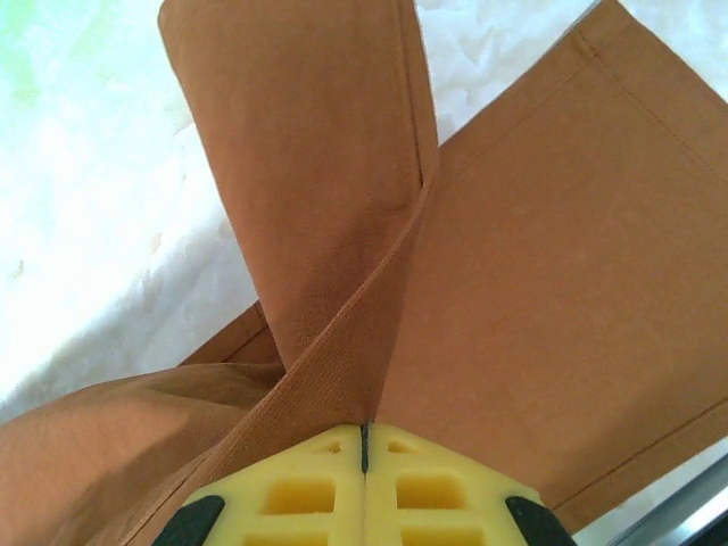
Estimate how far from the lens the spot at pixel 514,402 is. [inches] 8.3
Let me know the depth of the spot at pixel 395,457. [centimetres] 7.5
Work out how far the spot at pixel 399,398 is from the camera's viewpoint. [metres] 0.223
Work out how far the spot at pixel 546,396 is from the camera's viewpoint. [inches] 8.1
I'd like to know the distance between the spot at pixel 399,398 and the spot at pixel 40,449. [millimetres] 184
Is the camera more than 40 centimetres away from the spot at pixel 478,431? No.
